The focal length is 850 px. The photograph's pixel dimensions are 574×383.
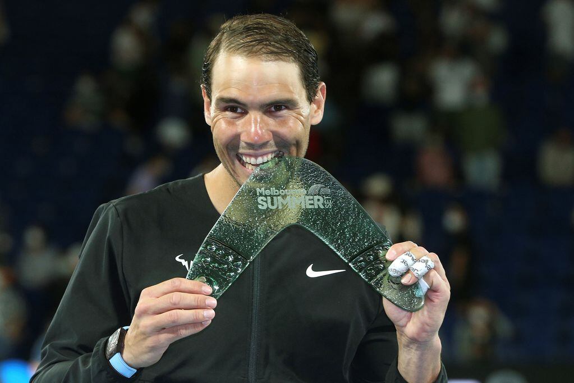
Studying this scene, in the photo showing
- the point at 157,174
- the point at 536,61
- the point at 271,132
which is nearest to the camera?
the point at 271,132

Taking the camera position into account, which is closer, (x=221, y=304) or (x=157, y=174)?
(x=221, y=304)

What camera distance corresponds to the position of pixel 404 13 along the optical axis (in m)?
12.8

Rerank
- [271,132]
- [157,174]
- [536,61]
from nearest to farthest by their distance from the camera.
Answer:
[271,132] → [157,174] → [536,61]

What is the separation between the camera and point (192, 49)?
33.8 ft

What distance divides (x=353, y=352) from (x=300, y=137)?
0.62 m

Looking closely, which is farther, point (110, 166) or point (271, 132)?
point (110, 166)

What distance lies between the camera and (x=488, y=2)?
11.3m

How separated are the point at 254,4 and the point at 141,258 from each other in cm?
888

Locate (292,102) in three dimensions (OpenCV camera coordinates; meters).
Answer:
(0.02, -0.24, 2.32)

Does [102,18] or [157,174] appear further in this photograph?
[102,18]

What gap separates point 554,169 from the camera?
1020cm

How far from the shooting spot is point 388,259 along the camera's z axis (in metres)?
2.13

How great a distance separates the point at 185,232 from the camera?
2434 mm

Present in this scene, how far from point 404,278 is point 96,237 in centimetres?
89

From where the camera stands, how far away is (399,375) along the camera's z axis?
2305 millimetres

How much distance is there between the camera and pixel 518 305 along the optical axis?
910 cm

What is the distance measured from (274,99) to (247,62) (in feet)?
0.42

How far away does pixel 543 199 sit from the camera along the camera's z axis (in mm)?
9992

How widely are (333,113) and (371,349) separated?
793 cm

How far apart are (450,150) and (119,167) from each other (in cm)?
409

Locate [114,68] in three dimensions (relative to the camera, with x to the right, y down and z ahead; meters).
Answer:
(-2.25, -1.60, 11.07)

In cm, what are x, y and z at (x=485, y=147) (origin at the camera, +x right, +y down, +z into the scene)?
(234, -51, 1005)
